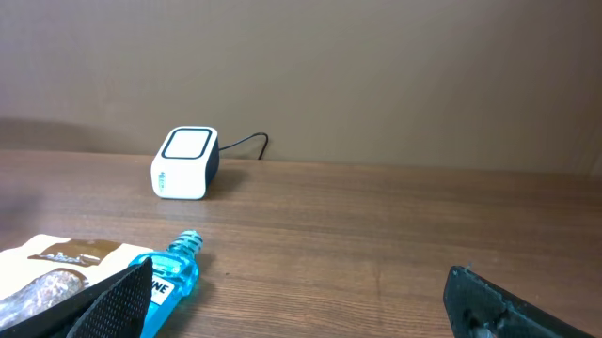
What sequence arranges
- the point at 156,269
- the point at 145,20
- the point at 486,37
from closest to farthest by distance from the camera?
the point at 156,269, the point at 486,37, the point at 145,20

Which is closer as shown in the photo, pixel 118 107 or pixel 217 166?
pixel 217 166

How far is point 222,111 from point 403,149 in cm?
36.8

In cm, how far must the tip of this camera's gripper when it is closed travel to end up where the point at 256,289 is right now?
25.4

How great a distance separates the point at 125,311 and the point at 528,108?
0.671m

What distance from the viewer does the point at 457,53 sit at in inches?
20.44

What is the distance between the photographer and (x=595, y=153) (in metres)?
0.569

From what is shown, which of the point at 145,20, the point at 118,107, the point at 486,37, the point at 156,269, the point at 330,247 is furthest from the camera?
the point at 118,107

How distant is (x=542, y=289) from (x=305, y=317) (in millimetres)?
261

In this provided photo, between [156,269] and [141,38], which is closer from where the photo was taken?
[156,269]

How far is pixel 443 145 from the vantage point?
1.946ft

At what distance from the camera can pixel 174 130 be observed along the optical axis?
0.538 metres

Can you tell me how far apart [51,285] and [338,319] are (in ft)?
0.918

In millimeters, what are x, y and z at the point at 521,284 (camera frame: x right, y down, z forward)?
(248, 129, 335)

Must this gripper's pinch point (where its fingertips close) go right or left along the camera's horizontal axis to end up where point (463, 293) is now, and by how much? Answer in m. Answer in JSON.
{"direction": "right", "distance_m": 0.047}

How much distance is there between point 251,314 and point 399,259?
0.610ft

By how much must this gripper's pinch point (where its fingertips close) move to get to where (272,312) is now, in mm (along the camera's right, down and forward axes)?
(-26, 109, 207)

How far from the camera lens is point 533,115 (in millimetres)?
550

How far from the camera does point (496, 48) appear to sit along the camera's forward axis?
51.0cm

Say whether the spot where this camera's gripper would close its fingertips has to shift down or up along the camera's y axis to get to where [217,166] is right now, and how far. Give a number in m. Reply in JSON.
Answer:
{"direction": "up", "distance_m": 0.037}

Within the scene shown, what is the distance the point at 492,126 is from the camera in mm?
567

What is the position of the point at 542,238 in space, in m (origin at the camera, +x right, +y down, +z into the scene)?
(0.329, 0.095, 0.407)

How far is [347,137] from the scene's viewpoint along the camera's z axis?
0.606m

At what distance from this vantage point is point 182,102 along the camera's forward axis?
61.2cm

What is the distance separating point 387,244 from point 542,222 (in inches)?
9.68

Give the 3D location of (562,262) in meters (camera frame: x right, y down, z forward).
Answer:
(0.319, 0.115, 0.366)

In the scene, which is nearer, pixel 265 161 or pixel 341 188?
pixel 341 188
